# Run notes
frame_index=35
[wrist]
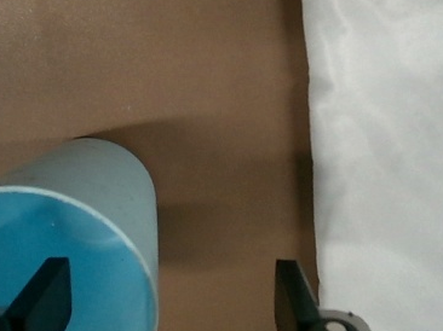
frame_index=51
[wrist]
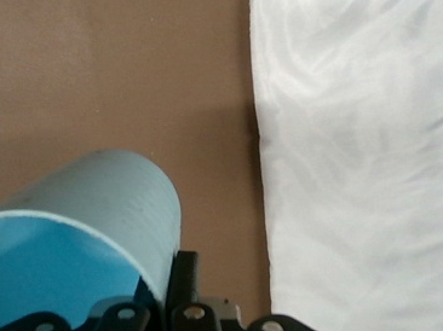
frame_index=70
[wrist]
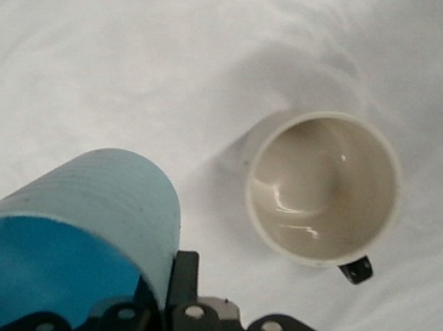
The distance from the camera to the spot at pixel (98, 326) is 11.6cm.
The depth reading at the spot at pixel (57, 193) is 13.4cm.
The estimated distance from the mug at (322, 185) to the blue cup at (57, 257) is 22.2cm.
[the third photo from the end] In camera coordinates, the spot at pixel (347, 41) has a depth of 18.6cm.
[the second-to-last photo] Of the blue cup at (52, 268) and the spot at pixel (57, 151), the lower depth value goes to the blue cup at (52, 268).
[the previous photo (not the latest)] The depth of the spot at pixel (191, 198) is 34.9cm.
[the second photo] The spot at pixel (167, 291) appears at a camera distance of 13.8cm.
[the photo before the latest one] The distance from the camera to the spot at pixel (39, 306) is 18.2cm.
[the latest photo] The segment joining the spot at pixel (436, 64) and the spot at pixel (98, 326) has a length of 32.7cm.
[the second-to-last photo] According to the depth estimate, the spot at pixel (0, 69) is 31.8cm from the camera.
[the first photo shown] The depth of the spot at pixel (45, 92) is 20.0cm.
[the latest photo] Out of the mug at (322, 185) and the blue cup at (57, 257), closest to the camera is the blue cup.
